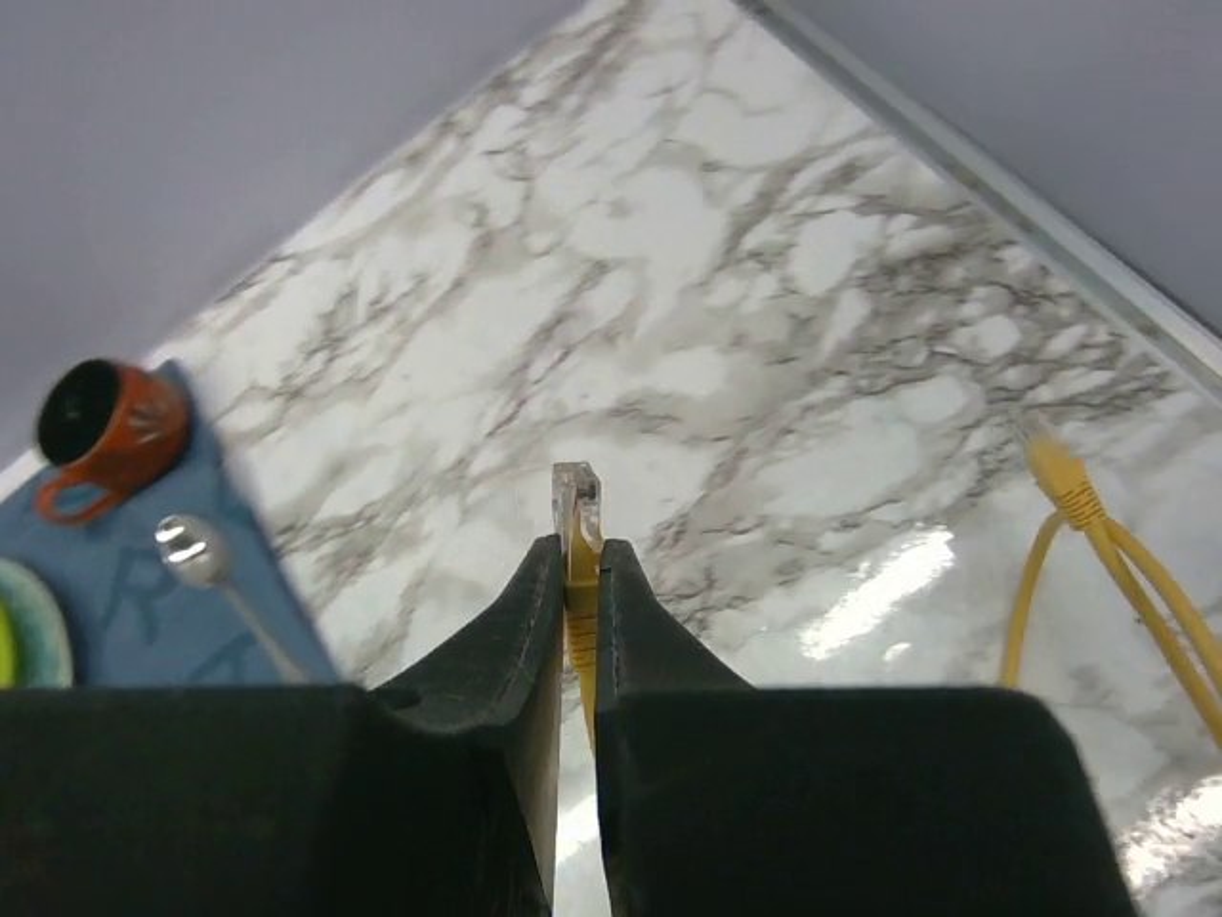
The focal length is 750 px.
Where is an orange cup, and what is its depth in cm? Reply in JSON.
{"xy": [111, 430], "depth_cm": 44.8}
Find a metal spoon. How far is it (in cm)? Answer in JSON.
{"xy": [193, 549], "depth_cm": 45.5}
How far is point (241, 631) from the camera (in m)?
0.442
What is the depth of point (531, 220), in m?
0.478
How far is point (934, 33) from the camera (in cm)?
39.4
